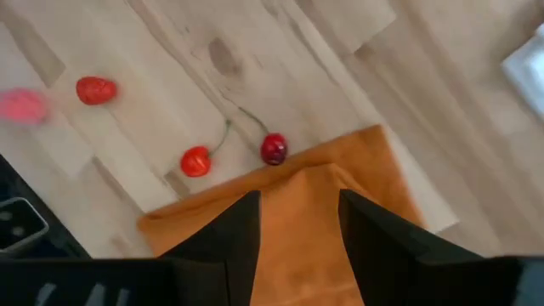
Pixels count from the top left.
### Is the pink ball less than 10 cm from the gripper's fingertips? Return a boolean.
false

### Please report the distance between the fingertips and the red cherry at (274, 144). Use cm.
9.6 cm

